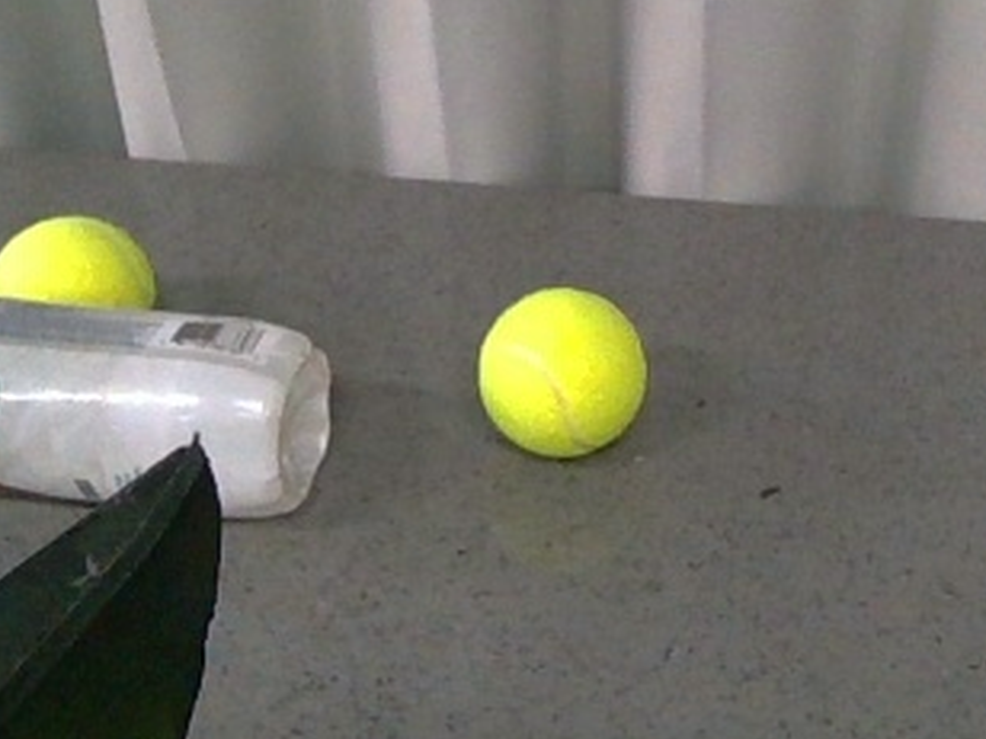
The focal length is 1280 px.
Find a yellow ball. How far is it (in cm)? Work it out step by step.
Position in the image: (565, 359)
Opposite edges: (478, 372), (645, 372)
Apparent size = 645 - 478 = 167 px
Physical size ~ 6.8 cm
Distance from the camera = focal length * physical size / apparent size = 1280 * 6.8 / 167 = 52.1 cm
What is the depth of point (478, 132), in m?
0.73
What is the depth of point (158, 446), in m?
0.46
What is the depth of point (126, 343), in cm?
47.2
